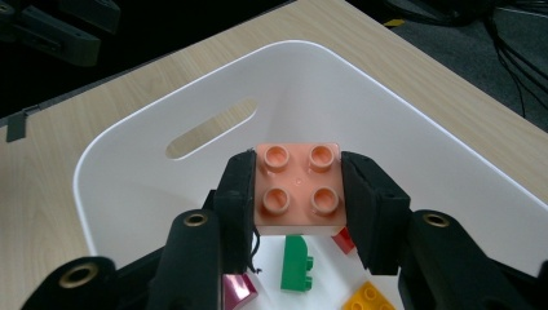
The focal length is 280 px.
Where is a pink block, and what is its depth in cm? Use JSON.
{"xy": [297, 187], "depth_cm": 10.1}
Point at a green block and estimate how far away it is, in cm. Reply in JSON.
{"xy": [296, 264], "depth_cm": 24.3}
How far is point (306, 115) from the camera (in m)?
0.254
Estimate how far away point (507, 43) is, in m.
1.337
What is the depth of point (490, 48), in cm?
132.5
